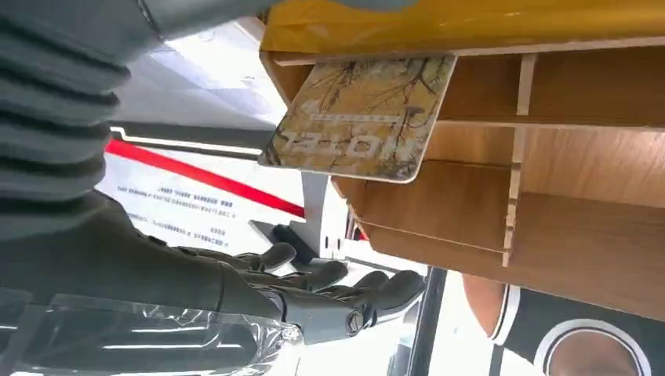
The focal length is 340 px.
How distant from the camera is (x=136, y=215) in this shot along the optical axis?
380.2 centimetres

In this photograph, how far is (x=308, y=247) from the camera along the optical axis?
4.160 ft

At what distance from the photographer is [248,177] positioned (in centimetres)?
335.2

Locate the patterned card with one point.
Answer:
(361, 117)

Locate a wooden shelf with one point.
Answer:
(549,200)

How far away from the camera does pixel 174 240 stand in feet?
11.31
